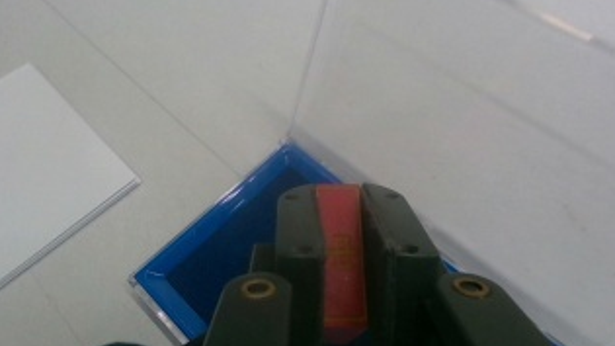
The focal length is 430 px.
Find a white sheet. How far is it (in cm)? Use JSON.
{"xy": [6, 173], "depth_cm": 19.6}
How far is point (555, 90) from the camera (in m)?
0.208
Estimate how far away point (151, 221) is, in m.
0.182
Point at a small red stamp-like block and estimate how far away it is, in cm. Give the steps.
Pixel: (338, 196)
Edge pixels: (338, 185), (346, 343)
Size in pixels = sqrt((346 - 338)^2 + (343 - 185)^2) = 158 px
Actual size ≈ 4.1 cm
Distance from the camera = focal length * actual size / size in pixels = 430 * 4.1 / 158 = 11.2 cm
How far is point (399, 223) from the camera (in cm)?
8.7
